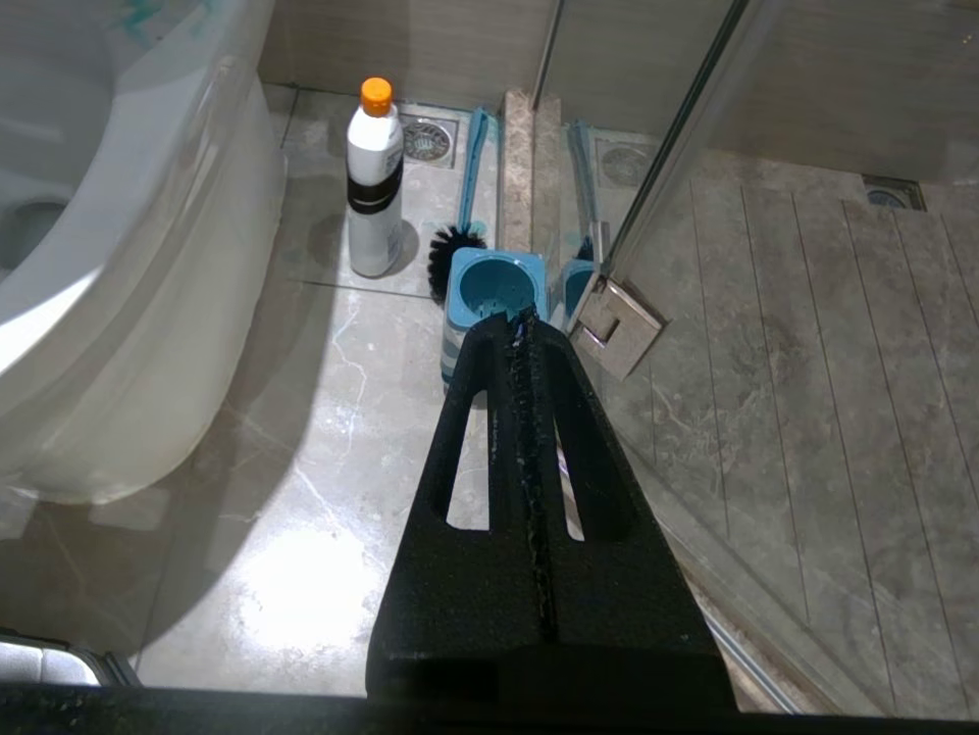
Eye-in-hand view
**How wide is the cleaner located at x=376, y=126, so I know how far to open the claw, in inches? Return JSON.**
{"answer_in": 2.4}

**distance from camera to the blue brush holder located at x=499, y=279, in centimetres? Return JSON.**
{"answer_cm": 72.1}

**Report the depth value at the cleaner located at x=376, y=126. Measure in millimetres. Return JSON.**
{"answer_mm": 689}

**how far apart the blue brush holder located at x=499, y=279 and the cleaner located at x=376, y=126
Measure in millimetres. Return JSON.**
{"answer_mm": 207}

